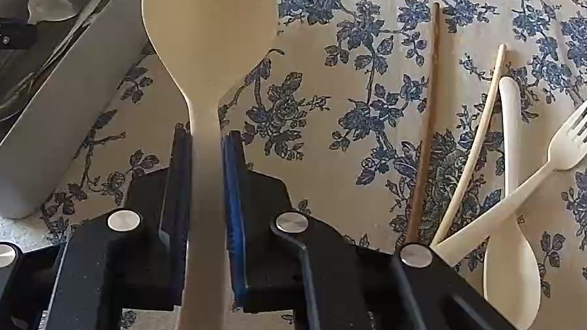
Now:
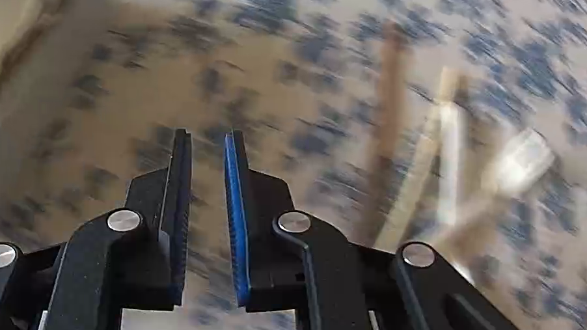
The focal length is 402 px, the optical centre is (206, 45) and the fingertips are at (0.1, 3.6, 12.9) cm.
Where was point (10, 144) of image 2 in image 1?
[52, 132]
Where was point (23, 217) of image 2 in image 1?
[67, 203]
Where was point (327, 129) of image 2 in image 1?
[377, 108]
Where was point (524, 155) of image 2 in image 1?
[581, 127]
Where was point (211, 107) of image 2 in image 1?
[261, 91]
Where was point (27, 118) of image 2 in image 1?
[70, 107]
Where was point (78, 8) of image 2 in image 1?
[124, 5]
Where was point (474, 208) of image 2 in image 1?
[532, 182]
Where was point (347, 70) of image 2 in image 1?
[394, 51]
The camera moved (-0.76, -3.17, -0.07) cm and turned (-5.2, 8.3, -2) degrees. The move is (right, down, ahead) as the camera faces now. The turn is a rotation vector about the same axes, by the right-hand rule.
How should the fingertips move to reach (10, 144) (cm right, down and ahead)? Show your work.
Same point in image 1: (52, 132)
Lens distortion: too large to triangulate
Depth by eye ≈ 19.5 cm
Right of the camera ≈ -10.7 cm
Down from the camera ≈ 5.3 cm
Offset = (right, down, depth) - fingertips = (-10.7, 5.3, 19.5) - (0.1, 3.6, 12.9) = (-10.8, 1.7, 6.6) cm
Between the fingers? no
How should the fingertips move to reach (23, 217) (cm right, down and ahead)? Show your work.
Same point in image 1: (67, 203)
Lens distortion: too large to triangulate
Depth by eye ≈ 19.8 cm
Right of the camera ≈ -10.5 cm
Down from the camera ≈ 9.8 cm
Offset = (right, down, depth) - fingertips = (-10.5, 9.8, 19.8) - (0.1, 3.6, 12.9) = (-10.6, 6.2, 6.9) cm
Between the fingers? no
